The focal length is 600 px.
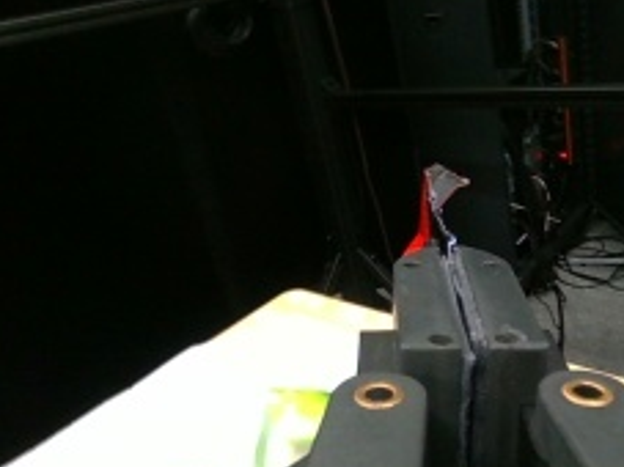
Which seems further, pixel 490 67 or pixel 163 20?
pixel 490 67

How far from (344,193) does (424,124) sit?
324 mm

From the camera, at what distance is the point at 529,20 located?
186.2cm

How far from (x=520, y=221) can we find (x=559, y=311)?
1.036ft

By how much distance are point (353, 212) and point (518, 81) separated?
0.75 m

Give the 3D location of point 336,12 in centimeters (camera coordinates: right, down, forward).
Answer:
(6.6, -54.4, 149.5)

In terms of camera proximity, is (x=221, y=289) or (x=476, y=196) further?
(x=476, y=196)

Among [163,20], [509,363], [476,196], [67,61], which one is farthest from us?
[476,196]

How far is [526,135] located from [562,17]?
382 millimetres

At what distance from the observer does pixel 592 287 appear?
177.1 cm

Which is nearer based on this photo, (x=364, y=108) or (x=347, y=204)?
(x=364, y=108)

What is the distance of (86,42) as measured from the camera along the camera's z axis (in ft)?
4.13

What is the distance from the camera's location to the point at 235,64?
148.6 centimetres

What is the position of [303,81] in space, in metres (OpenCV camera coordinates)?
(-0.014, -0.370, 1.483)

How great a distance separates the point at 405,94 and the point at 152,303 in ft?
2.47

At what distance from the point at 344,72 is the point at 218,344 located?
3.347ft

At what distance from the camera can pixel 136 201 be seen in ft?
4.53

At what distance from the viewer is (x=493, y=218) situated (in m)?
1.72

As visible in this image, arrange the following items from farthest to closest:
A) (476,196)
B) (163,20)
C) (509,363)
(476,196) → (163,20) → (509,363)

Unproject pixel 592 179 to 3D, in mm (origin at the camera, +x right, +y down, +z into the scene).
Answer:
(983, -190, 1990)

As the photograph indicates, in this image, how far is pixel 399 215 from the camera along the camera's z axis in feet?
5.83

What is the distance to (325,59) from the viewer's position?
1.51 metres

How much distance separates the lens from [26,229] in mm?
1240
